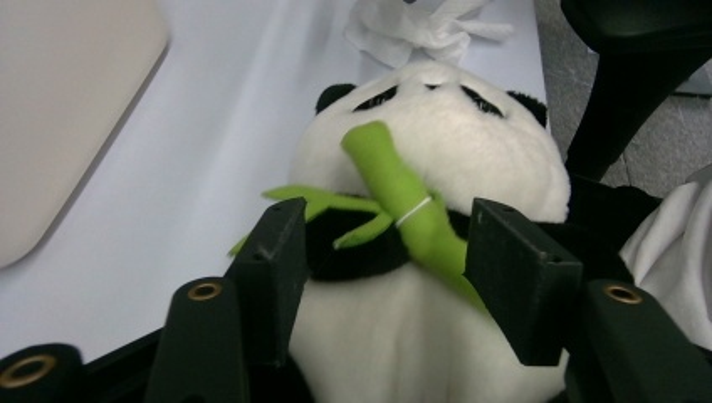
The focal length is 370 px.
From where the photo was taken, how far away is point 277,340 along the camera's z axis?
0.242 feet

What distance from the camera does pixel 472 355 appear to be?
11.3 centimetres

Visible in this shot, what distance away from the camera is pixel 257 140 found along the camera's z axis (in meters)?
0.283

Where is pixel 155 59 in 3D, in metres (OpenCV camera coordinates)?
(-0.172, -0.122, 0.310)

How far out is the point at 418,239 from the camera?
0.123 m

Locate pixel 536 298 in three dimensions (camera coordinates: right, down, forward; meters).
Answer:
(0.035, 0.019, 0.071)

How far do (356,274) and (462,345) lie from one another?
4.1 cm

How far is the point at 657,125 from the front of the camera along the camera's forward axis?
3.645ft

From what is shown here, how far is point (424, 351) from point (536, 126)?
0.122 m

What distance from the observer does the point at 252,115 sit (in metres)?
0.294

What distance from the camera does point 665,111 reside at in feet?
3.714

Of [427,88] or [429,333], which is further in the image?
[427,88]

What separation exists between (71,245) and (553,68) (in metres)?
1.391

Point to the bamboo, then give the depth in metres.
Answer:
[403,202], 0.125 metres

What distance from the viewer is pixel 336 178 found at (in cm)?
16.2

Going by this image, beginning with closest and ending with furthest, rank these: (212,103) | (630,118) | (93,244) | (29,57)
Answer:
(29,57) < (93,244) < (212,103) < (630,118)

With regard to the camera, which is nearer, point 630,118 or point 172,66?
point 172,66

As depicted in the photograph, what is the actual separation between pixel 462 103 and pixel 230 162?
185 mm
